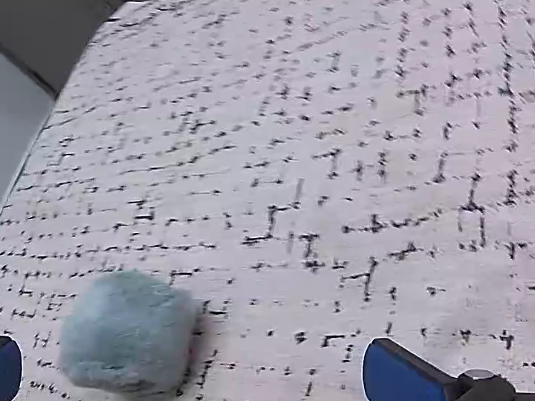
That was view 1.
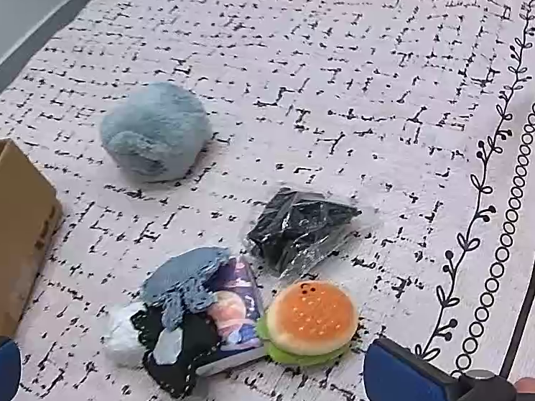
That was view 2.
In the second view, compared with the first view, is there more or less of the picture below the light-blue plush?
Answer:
more
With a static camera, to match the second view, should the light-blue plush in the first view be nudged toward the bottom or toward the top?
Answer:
toward the top
